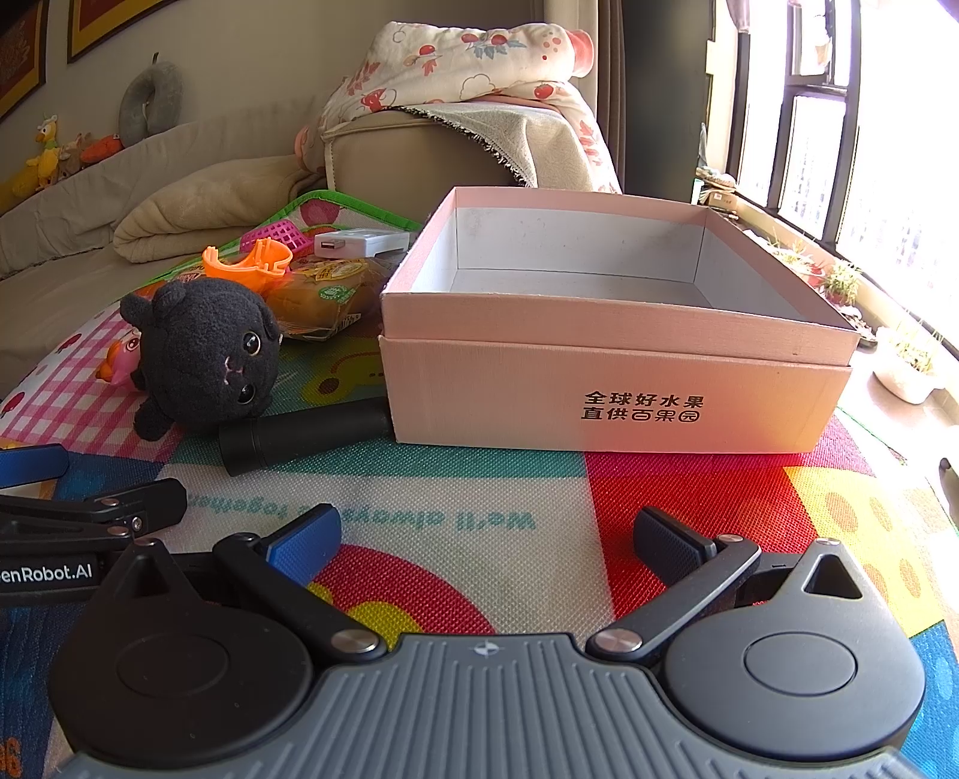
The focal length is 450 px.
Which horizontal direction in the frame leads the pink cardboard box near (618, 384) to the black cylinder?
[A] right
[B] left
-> B
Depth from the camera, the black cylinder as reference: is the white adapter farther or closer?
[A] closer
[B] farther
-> B
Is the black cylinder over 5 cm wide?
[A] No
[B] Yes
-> A
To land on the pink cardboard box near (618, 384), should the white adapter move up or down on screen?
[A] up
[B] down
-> B
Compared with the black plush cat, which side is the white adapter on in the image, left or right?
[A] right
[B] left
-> A
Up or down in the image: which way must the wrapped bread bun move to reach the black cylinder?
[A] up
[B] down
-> B
